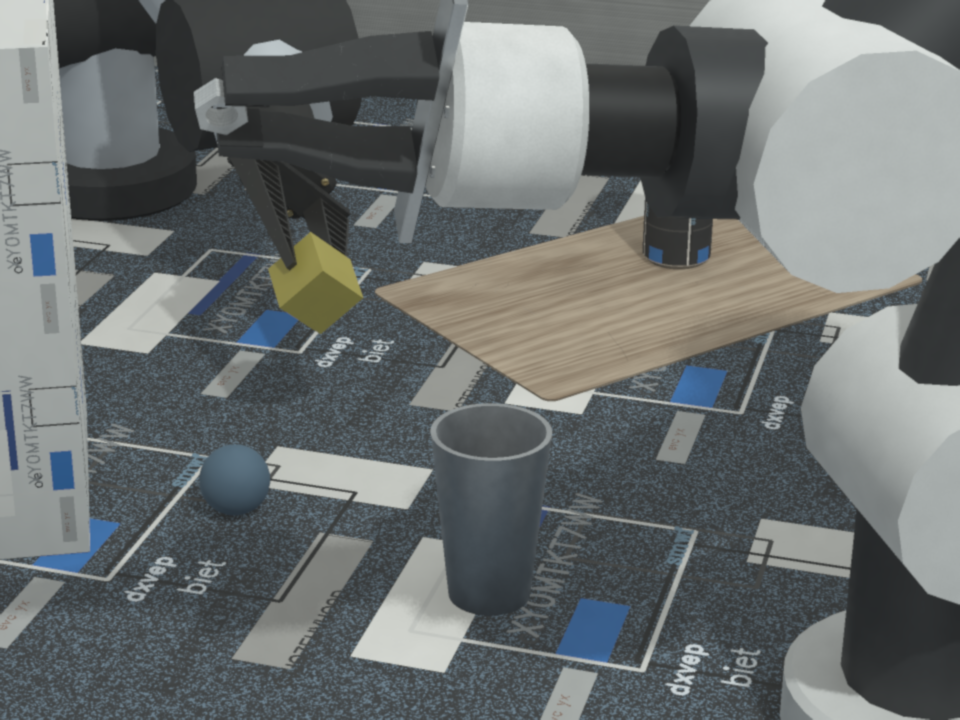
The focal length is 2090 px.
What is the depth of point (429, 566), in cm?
121.4
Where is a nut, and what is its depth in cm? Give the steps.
Position in the image: (219, 116)
Edges: (203, 87), (231, 131)
Size in the image = sqrt((231 - 203)^2 + (131 - 87)^2) = 52 px
Real size: about 2.2 cm
Depth = focal length * real size / size in the image = 2090 * 2.2 / 52 = 88.4 cm
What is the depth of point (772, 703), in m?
1.095
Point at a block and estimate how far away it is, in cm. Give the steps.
Position in the image: (316, 284)
Edges: (297, 263), (342, 315)
Size in the image = sqrt((342 - 297)^2 + (315 - 263)^2) = 69 px
Real size: about 4.3 cm
Depth = focal length * real size / size in the image = 2090 * 4.3 / 69 = 130.2 cm
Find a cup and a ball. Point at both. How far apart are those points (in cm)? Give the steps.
Cup: at (490, 502), depth: about 112.7 cm
Ball: at (234, 479), depth: about 123.9 cm
Difference in the image plane: about 15.1 cm
Depth difference = 123.9 - 112.7 = 11.2 cm
Straight-line distance = sqrt(difference in the image plane^2 + depth difference^2) = sqrt(15.1^2 + 11.2^2) = 18.8 cm
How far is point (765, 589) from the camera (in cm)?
119.5
